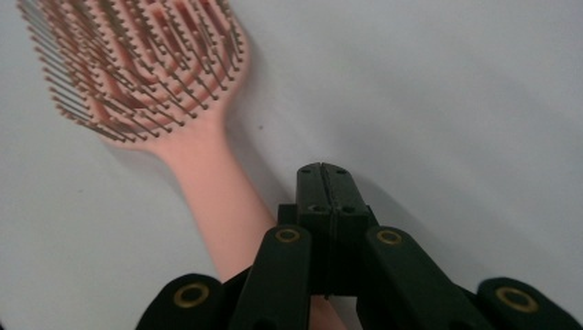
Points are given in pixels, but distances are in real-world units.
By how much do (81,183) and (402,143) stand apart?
5.09 inches

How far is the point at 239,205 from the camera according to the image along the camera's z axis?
0.086 metres

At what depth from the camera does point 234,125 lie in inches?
4.78

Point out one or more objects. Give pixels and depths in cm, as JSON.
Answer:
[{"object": "brush handle", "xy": [206, 200], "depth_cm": 8.7}]

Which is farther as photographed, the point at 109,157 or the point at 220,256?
the point at 109,157

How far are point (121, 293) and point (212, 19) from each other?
0.104m

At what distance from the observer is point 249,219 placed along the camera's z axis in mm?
85

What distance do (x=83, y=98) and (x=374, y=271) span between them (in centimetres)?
10.3

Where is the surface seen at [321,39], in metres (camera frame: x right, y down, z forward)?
(0.013, -0.053, 0.126)

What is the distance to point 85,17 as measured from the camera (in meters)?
0.099

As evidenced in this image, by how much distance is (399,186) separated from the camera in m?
0.111

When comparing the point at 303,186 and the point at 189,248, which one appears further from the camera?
the point at 189,248

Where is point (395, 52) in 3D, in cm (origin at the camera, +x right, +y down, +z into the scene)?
(4.3, -4.6, 12.2)

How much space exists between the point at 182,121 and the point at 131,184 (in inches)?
1.77

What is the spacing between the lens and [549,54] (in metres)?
0.117

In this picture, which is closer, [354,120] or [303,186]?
[303,186]

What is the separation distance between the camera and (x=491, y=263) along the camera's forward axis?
103 mm

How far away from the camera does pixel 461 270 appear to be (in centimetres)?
10.3
